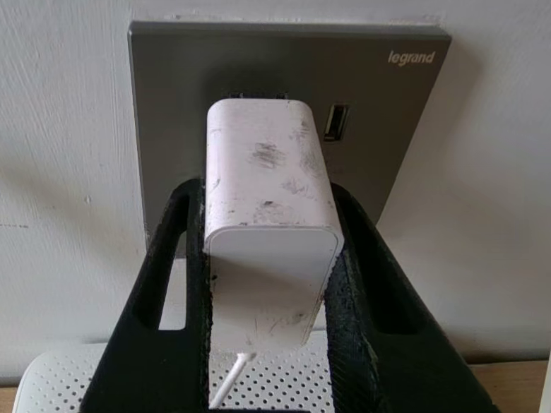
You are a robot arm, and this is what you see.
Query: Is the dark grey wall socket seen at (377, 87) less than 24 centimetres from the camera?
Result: yes
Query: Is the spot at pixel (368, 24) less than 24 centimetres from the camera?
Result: yes
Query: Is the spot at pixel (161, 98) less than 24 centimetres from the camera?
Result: yes
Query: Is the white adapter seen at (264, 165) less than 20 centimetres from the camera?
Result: yes
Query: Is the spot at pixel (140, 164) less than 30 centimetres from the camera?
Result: yes
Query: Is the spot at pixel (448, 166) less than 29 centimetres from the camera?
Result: yes
